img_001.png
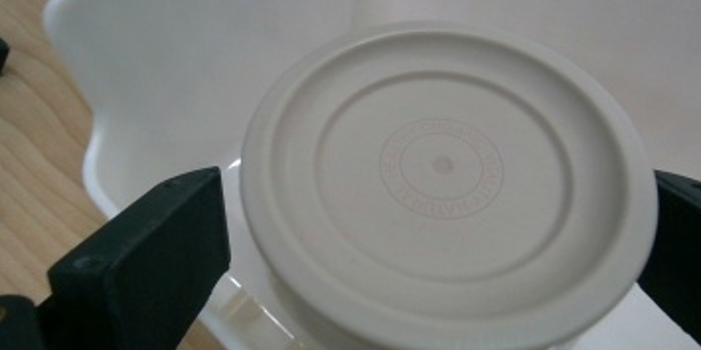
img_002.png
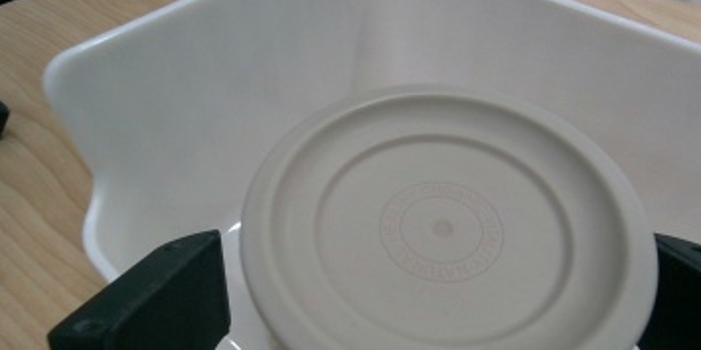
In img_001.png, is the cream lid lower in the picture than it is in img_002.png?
no
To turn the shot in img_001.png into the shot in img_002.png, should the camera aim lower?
no
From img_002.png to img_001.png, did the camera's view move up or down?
down
